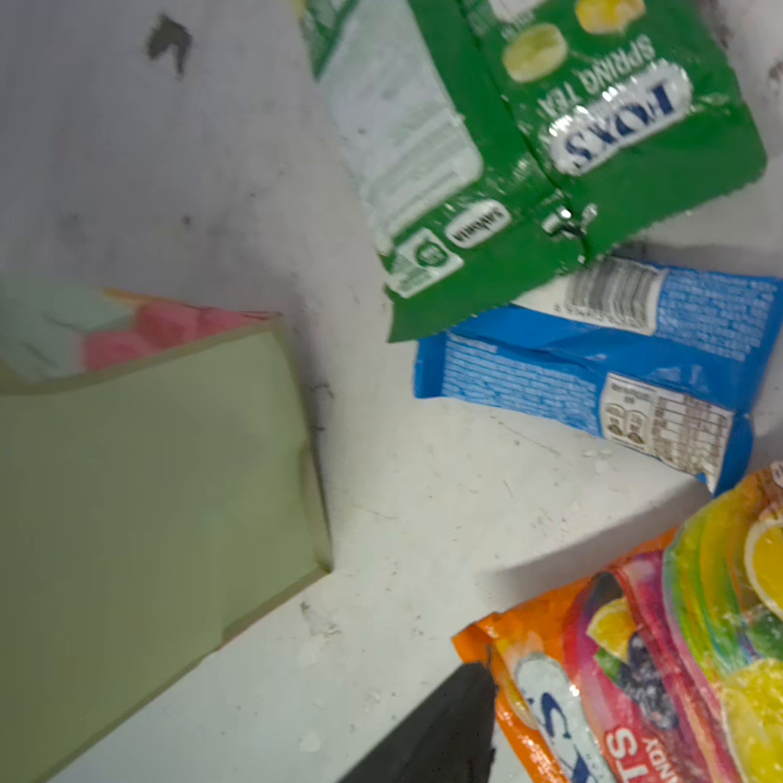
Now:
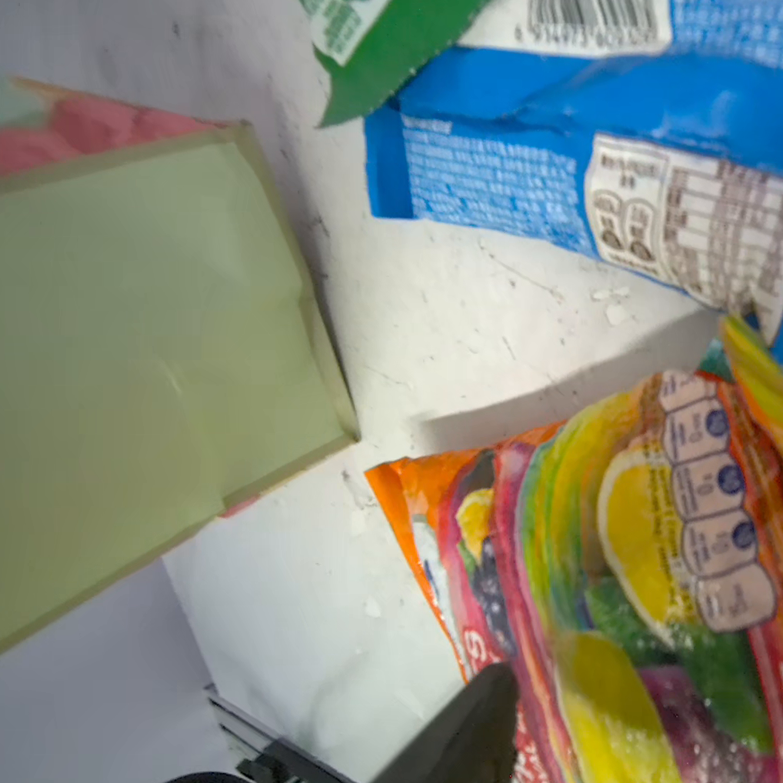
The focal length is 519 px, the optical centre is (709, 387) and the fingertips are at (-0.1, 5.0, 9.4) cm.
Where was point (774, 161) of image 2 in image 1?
[714, 398]
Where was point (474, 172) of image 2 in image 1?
[513, 379]
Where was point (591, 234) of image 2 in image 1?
[600, 424]
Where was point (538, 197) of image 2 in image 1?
[562, 399]
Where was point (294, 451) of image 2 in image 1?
[278, 586]
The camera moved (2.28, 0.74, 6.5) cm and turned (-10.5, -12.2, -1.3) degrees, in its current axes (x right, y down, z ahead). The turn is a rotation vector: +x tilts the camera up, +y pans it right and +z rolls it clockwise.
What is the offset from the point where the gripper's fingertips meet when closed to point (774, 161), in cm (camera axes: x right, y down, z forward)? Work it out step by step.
Match in image 1: (714, 398)
Lens distortion: small, but non-square pixels can throw off triangulation
Depth ≈ 7.6 cm
Right of the camera ≈ 0.9 cm
Down from the camera ≈ -3.1 cm
From the fingertips = (right, down, depth) - fingertips = (0.9, -3.1, 7.6) - (-0.1, 5.0, 9.4) = (1.0, -8.1, -1.8) cm
Between the fingers? no
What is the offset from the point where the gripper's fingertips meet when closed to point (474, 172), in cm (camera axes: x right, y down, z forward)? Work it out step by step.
Match in image 1: (513, 379)
Lens distortion: small
Without the rotation = (513, 379) rotated by (10.5, 12.2, 1.3) degrees = (630, 282)
Shift in x = 630 - 474 = 156 px
Pixels from centre = 630 - 709 = -79 px
Depth = (focal length * move right - pixels from centre * move ahead) / shift = (519 * 2.28 - (-79) * 6.5) / 156 = (1183.32 - (-513.5)) / 156 = 1696.82 / 156 = 10.9 cm
Right of the camera ≈ -4.9 cm
Down from the camera ≈ -4.2 cm
From the fingertips = (right, down, depth) - fingertips = (-4.9, -4.2, 10.9) - (-0.1, 5.0, 9.4) = (-4.8, -9.2, 1.5) cm
Between the fingers? no
